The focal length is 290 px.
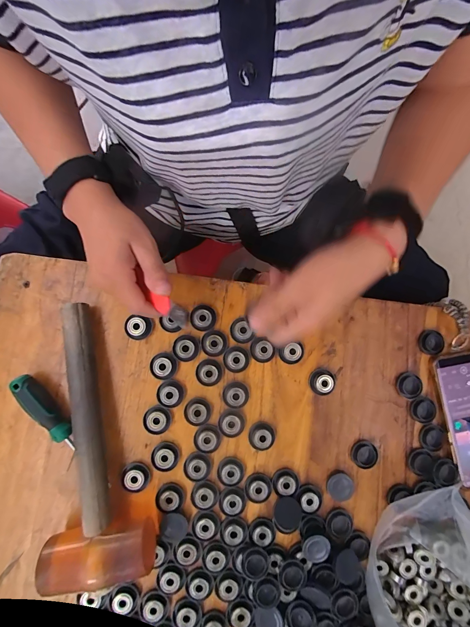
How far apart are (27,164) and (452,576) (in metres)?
1.275

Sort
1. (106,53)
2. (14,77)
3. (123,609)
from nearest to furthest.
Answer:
(106,53), (14,77), (123,609)

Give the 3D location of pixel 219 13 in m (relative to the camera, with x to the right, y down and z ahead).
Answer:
(-0.010, -0.182, 0.176)

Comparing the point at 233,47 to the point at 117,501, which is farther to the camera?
the point at 117,501

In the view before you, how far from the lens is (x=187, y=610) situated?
0.339 meters

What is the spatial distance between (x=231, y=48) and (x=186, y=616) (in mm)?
545

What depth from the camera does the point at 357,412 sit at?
374 millimetres

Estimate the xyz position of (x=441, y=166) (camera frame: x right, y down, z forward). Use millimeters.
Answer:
(175, -125, 246)

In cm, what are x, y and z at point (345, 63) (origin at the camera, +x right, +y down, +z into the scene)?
(7.2, -16.2, 18.8)

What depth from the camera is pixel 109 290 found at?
0.276 meters

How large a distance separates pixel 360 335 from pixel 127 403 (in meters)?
0.308

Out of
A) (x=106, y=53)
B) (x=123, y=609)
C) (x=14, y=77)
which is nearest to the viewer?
(x=106, y=53)

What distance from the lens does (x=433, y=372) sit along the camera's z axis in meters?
0.379

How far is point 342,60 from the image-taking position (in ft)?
0.609

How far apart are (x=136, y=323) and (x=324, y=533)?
1.112 feet

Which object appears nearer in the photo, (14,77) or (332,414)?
(14,77)

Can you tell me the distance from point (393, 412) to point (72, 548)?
0.405 meters

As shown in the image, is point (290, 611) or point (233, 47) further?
point (290, 611)

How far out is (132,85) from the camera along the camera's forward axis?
0.198m

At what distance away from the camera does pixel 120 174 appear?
0.291 meters

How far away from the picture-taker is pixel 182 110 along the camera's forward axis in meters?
0.214

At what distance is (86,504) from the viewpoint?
305 millimetres

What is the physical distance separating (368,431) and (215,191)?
0.346 m
